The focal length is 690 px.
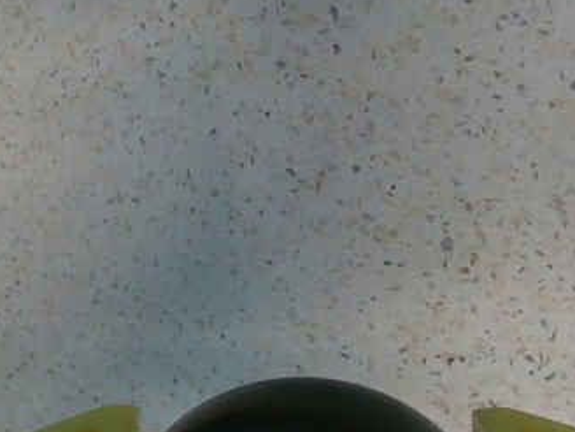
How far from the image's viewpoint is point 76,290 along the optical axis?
317 mm

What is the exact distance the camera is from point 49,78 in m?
0.298

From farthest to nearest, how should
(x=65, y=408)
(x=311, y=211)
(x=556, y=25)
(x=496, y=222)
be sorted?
(x=65, y=408), (x=311, y=211), (x=496, y=222), (x=556, y=25)

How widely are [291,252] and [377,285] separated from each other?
0.035 m

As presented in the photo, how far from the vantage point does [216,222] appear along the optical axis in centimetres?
26.7

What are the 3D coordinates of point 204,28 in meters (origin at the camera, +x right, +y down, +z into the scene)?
(-0.031, -0.069, 0.252)

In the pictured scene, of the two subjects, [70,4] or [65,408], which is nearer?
[70,4]

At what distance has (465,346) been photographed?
8.84 inches

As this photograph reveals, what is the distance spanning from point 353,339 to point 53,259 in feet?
0.504

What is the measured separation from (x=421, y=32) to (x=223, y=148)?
8.7 centimetres

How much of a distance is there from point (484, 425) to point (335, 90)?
158mm

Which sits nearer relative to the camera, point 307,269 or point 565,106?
point 565,106

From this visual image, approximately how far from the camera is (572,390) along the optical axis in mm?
209

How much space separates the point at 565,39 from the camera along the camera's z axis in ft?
0.621

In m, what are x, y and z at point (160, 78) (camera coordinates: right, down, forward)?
(-0.049, -0.054, 0.267)

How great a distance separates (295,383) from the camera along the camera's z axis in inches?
3.52

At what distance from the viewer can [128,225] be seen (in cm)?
29.2

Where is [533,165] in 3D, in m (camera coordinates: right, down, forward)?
(0.073, -0.015, 0.201)

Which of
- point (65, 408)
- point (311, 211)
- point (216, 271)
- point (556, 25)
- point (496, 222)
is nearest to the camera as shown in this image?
point (556, 25)

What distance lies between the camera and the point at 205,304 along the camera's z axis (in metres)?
0.279

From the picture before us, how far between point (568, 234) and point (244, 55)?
12.5 cm

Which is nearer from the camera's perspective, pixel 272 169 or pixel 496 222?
pixel 496 222

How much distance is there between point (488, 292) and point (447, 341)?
2.3cm
